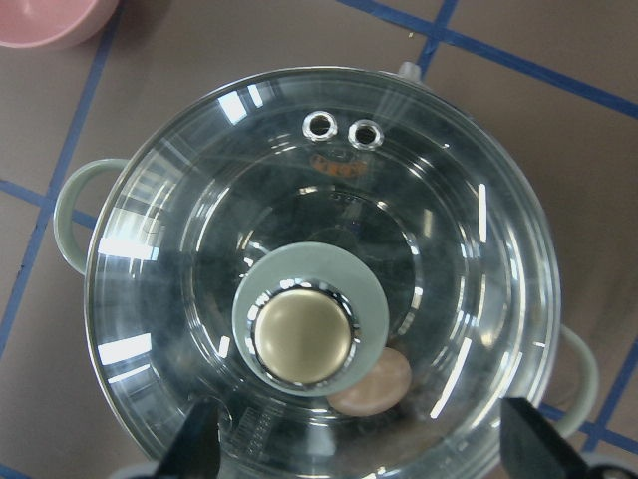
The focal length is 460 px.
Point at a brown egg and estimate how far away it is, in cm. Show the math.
Position in the image: (382, 388)
Endpoints: (346, 413), (407, 361)
Size in the image = sqrt((407 - 346)^2 + (413 - 361)^2) = 80 px
Physical size: about 5.1 cm
Distance from the camera = focal length * physical size / size in the image = 460 * 5.1 / 80 = 29.3 cm
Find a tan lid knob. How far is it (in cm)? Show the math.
Position in the image: (302, 328)
Endpoints: (254, 336), (351, 336)
Size in the image = 351 - 254 = 97 px
Physical size: about 3.6 cm
Distance from the camera = focal length * physical size / size in the image = 460 * 3.6 / 97 = 17.1 cm
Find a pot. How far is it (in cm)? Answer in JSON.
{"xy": [322, 222], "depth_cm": 31.8}
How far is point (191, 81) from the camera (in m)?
0.368
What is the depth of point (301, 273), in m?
0.182
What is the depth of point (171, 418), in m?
0.258
